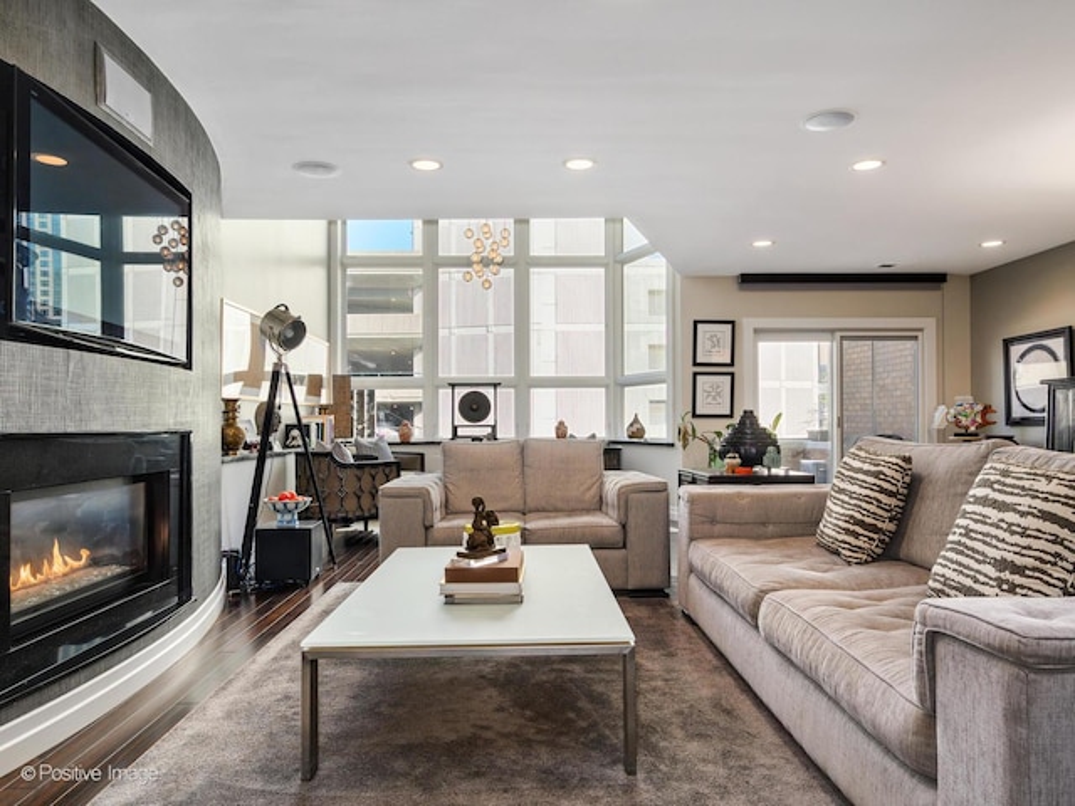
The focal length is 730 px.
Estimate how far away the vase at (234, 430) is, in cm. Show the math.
Edges: (233, 398), (233, 455)
Physical span ≈ 36.5 cm
Apparent span = 455 - 398 = 57 px
Distance = focal length · physical span / apparent span = 730 · 36.5 / 57 = 467.5 cm
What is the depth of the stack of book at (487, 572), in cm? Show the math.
Edges: (442, 577), (523, 576)
Physical span ≈ 26.6 cm
Apparent span = √((523 - 442)² + (577 - 576)²) = 81 px
Distance = focal length · physical span / apparent span = 730 · 26.6 / 81 = 239.7 cm
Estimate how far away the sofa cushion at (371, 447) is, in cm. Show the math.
Edges: (354, 454), (392, 454)
Physical span ≈ 35.0 cm
Apparent span = 392 - 354 = 38 px
Distance = focal length · physical span / apparent span = 730 · 35.0 / 38 = 672.4 cm
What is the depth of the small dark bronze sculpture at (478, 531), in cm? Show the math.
Edges: (481, 497), (466, 558)
Physical span ≈ 22.6 cm
Apparent span = √((481 - 466)² + (558 - 497)²) = 63 px
Distance = focal length · physical span / apparent span = 730 · 22.6 / 63 = 261.9 cm
